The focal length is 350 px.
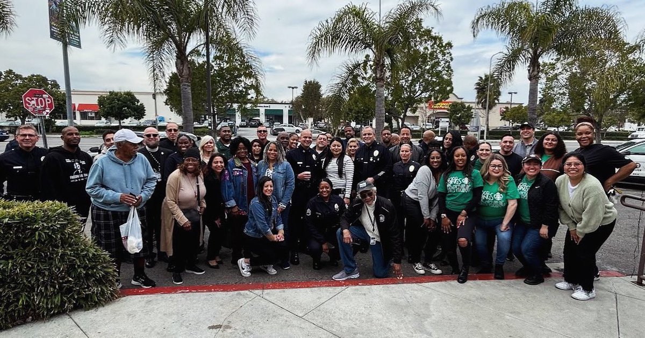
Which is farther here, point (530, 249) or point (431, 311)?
point (530, 249)

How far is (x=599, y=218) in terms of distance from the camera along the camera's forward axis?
3.42 meters

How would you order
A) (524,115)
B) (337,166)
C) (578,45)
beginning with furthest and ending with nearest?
(524,115)
(578,45)
(337,166)

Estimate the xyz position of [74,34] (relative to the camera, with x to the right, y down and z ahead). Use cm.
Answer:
(-598, -325, 841)

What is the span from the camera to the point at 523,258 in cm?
404

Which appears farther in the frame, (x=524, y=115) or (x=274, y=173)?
(x=524, y=115)

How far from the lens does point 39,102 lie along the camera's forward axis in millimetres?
9641

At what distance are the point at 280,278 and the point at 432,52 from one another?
19522 millimetres

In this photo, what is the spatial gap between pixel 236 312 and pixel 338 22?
351 inches

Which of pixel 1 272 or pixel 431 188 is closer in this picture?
pixel 1 272

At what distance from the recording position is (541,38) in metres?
10.4

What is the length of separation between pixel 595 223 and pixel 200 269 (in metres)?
4.37

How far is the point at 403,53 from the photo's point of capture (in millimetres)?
10281

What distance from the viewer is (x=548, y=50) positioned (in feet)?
36.5

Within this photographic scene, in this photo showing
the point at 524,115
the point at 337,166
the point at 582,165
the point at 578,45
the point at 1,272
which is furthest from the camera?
the point at 524,115

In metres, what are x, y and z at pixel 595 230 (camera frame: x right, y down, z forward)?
(2.78, 0.63, 3.55)

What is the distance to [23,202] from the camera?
334 cm

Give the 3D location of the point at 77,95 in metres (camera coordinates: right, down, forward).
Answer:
(-47.21, -14.25, 67.31)

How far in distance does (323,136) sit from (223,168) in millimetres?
1668

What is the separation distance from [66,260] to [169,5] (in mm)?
7641

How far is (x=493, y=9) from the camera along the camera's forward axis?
11422mm

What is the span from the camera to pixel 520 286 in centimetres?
391

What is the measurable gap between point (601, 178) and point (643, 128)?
48.2 meters
